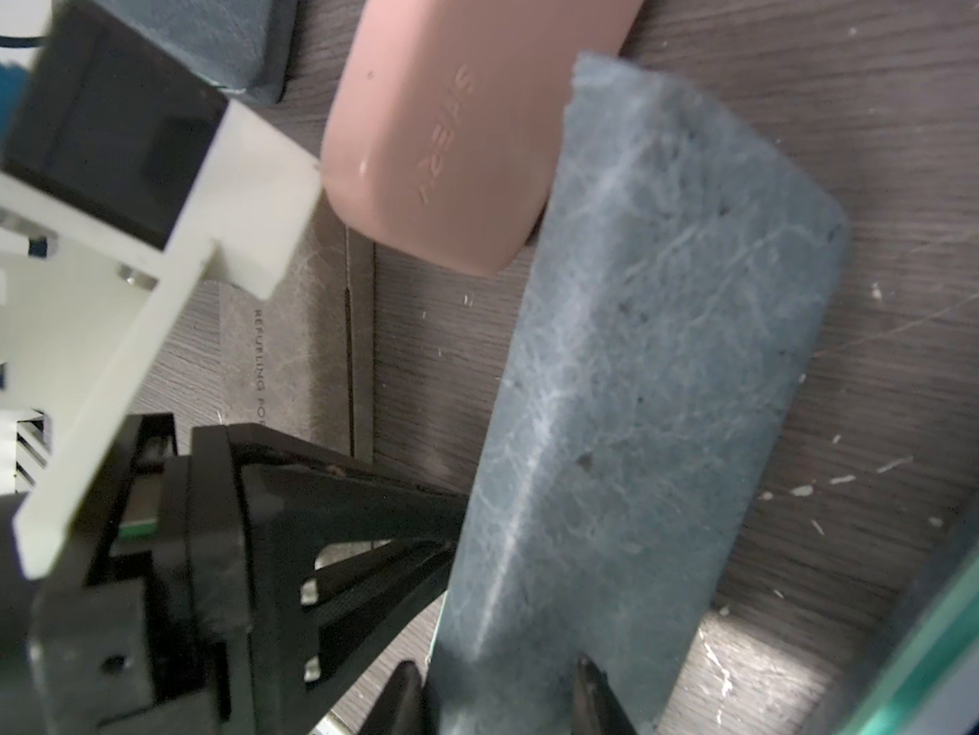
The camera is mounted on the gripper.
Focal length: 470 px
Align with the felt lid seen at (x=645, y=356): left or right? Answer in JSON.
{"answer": "right"}
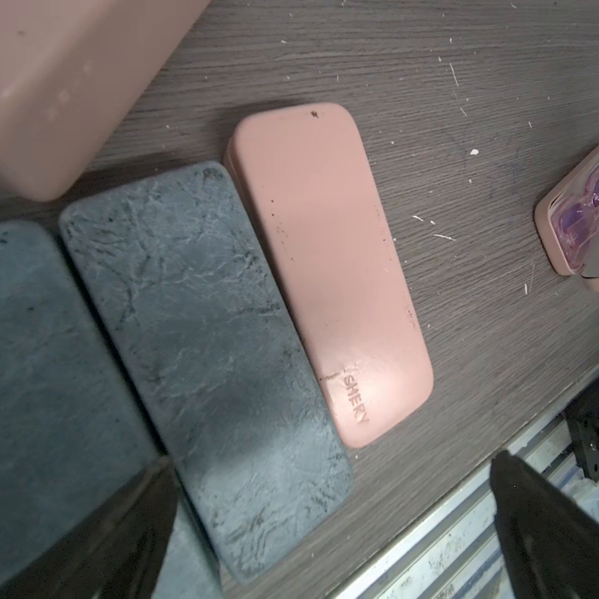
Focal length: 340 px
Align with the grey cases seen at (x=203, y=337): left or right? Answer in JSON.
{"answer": "left"}
